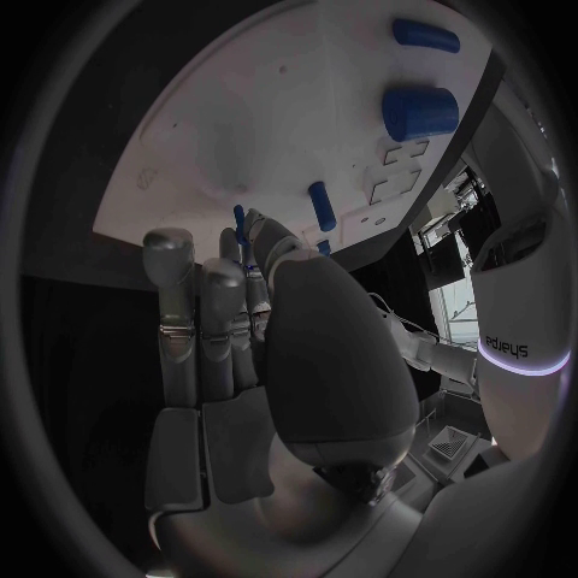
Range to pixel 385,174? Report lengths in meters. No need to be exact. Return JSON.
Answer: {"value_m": 0.14}
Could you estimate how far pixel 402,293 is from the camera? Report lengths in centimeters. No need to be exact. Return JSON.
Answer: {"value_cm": 126}
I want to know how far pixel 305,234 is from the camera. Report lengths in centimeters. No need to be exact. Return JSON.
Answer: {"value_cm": 26}
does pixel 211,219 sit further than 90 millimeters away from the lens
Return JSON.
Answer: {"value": true}
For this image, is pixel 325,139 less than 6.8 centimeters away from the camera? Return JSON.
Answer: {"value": false}
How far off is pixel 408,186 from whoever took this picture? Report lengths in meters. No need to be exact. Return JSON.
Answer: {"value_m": 0.16}
